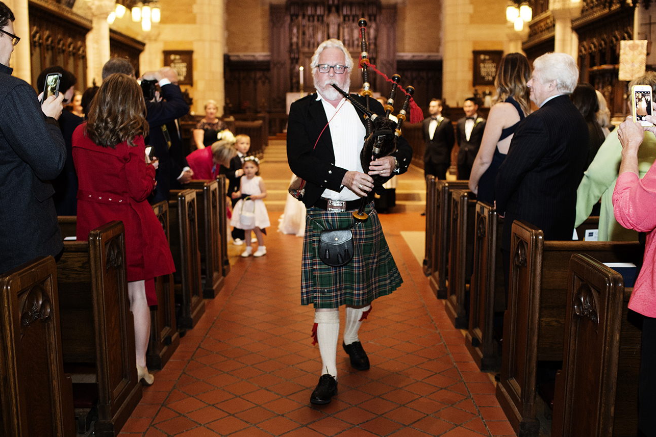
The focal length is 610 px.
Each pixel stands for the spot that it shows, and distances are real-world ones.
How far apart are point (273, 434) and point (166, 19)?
16.8m

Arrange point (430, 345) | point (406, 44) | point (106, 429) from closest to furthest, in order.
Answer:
point (106, 429)
point (430, 345)
point (406, 44)

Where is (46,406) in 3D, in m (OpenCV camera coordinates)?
(-1.03, 0.69, 2.24)

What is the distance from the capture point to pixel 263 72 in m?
20.8

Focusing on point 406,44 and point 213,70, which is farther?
point 406,44

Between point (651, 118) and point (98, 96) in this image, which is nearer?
point (651, 118)

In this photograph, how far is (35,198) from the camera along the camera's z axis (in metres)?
2.39

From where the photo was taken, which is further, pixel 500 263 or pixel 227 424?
pixel 500 263

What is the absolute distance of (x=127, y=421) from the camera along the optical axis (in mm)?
3041

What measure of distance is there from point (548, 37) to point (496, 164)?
35.5 ft

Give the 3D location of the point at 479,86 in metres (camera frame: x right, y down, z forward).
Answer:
(4.41, -3.85, 17.64)

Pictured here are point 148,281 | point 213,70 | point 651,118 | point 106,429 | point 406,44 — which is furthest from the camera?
point 406,44

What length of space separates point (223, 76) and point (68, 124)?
1614 cm

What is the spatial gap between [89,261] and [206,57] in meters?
15.9

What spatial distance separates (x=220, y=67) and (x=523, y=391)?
16609 millimetres

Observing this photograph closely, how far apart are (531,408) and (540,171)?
1.18m

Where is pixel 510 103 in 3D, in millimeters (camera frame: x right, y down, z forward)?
(1096, -690, 3639)

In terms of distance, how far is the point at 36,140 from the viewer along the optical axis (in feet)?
7.40

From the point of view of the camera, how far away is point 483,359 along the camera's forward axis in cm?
365

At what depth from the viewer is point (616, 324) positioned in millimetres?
1988

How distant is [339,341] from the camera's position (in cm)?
421

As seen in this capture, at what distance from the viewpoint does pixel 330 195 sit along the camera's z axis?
10.3 feet

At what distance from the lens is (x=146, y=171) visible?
3179 millimetres
